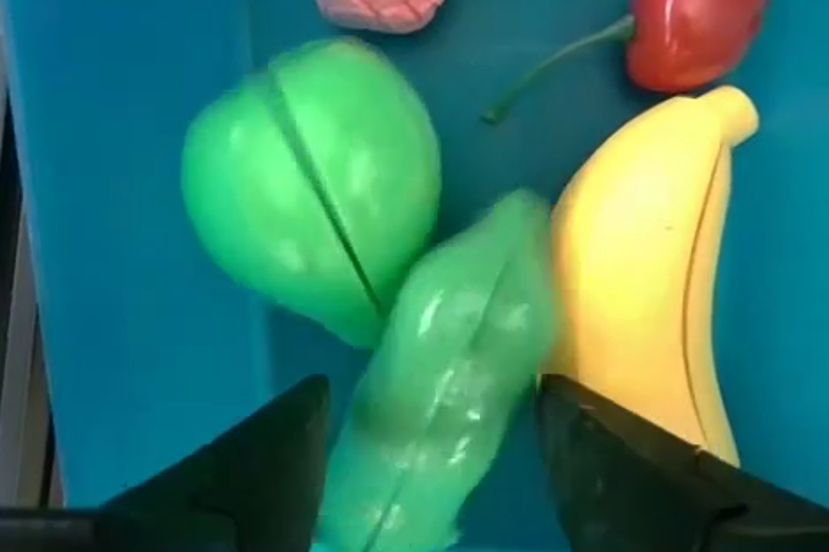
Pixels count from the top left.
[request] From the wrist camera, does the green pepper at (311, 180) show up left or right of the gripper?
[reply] left
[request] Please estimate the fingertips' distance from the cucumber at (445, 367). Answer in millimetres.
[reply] 11 mm
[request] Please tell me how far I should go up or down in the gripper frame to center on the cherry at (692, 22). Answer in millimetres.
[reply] 68 mm up
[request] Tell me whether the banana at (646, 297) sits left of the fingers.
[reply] no
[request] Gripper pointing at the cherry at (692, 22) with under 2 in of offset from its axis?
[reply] no
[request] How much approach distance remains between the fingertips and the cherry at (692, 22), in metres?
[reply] 0.02 m
